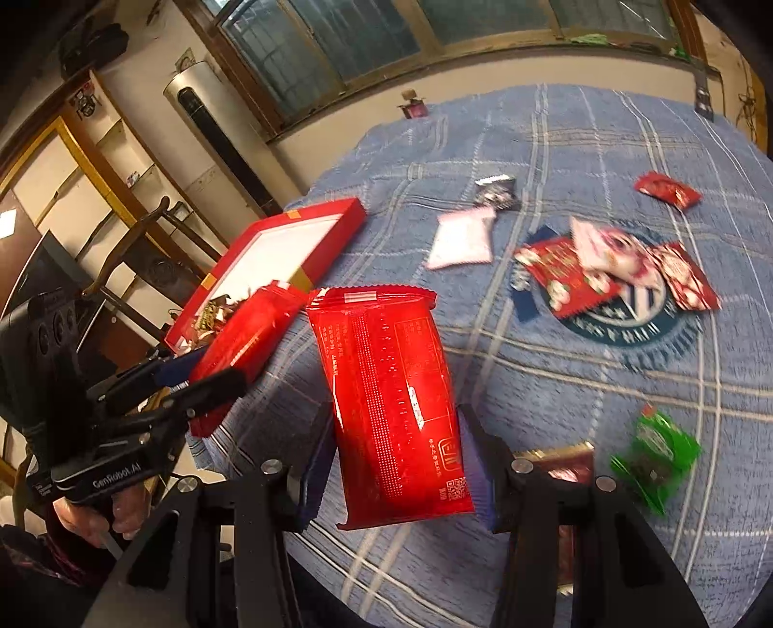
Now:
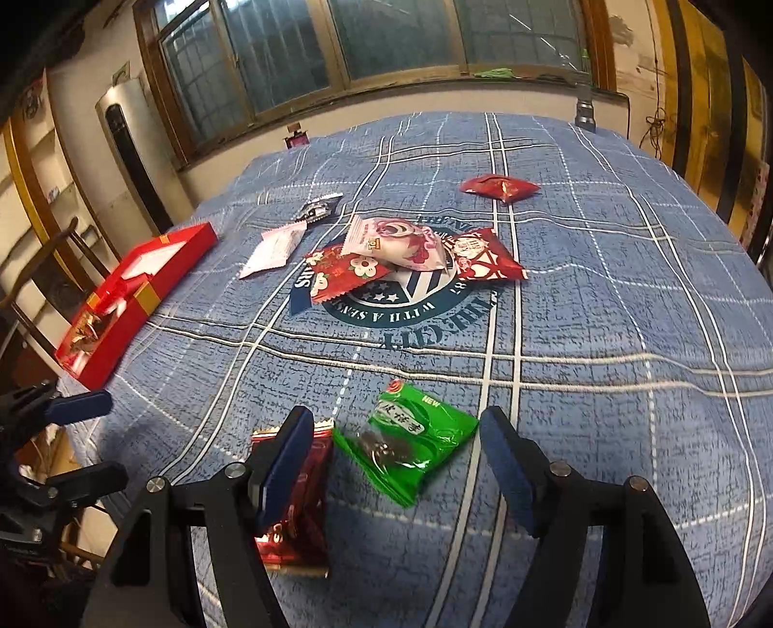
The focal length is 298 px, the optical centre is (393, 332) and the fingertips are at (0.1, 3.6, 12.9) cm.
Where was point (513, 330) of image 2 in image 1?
[714, 358]
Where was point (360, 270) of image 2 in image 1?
[595, 284]
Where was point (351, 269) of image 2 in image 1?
[586, 281]
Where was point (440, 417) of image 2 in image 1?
[680, 443]
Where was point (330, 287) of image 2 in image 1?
[572, 300]
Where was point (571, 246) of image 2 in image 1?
[740, 271]
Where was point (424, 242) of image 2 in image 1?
[644, 259]
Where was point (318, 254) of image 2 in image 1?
[530, 253]
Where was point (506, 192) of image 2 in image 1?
[681, 201]
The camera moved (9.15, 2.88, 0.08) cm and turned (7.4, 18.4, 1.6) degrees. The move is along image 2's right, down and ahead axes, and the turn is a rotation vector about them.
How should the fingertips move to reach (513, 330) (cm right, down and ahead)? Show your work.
In image 1: (714, 358)
Lens distortion: too large to triangulate
Depth by eye ≈ 15.2 cm
Right of the camera ≈ 6.5 cm
Down from the camera ≈ -0.1 cm
From the fingertips = (right, down, depth) - fingertips = (6.5, -0.1, 15.2) - (0.1, 3.6, 12.9) = (6.4, -3.7, 2.3) cm
Would the fingertips close on that exact spot? no
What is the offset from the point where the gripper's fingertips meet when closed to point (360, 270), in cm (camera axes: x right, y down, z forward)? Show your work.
In image 1: (595, 284)
Lens distortion: too large to triangulate
Depth by eye ≈ 18.8 cm
Right of the camera = (x - centre x) × depth / focal length = (360 - 393) × 18.8 / 298 = -2.1 cm
Down from the camera = (y - centre y) × depth / focal length = (270 - 332) × 18.8 / 298 = -3.9 cm
From the fingertips = (right, down, depth) - fingertips = (-2.1, -3.9, 18.8) - (0.1, 3.6, 12.9) = (-2.2, -7.5, 5.9) cm
Would the fingertips close on that exact spot? no
